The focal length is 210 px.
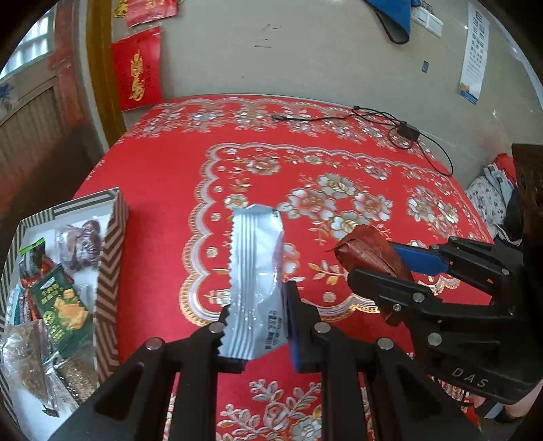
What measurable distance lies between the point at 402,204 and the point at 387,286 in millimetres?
240

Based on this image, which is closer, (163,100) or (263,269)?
(263,269)

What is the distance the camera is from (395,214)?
260 millimetres

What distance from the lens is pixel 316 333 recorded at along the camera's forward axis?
75 millimetres

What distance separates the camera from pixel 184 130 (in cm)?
34.1

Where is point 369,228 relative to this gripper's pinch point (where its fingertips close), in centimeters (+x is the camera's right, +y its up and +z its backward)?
(7.0, 3.9, -0.2)

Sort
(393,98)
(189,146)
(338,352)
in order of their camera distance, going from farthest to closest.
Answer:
(393,98), (189,146), (338,352)

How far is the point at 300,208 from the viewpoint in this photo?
0.796 feet

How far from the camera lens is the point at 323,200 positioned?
0.840 feet

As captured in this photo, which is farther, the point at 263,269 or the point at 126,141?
the point at 126,141

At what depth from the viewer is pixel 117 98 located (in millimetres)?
422

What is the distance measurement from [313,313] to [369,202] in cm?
22.9

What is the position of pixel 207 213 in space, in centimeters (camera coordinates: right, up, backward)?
(-6.7, 2.3, -22.4)

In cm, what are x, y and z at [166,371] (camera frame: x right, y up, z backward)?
(-3.9, -5.2, -5.9)

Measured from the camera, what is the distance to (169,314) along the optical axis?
0.507ft

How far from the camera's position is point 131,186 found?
0.24 metres

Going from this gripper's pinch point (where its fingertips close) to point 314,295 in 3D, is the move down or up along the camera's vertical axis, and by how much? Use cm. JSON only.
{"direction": "down", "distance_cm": 2.1}

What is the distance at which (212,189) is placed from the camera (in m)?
0.25

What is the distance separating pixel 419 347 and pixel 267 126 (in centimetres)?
41.1

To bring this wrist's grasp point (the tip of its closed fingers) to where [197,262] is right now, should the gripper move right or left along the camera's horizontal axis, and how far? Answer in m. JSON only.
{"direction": "left", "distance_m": 0.067}

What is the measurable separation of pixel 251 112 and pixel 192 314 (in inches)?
16.80

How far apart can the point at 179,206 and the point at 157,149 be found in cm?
15.9

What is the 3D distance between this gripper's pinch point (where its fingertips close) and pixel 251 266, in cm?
6.4

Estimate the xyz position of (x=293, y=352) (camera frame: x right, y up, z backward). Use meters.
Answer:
(0.010, -0.048, -0.075)

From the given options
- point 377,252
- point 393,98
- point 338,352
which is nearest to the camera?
point 338,352

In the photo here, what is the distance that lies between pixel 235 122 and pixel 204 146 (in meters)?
0.11

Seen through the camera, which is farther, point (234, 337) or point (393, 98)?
point (393, 98)
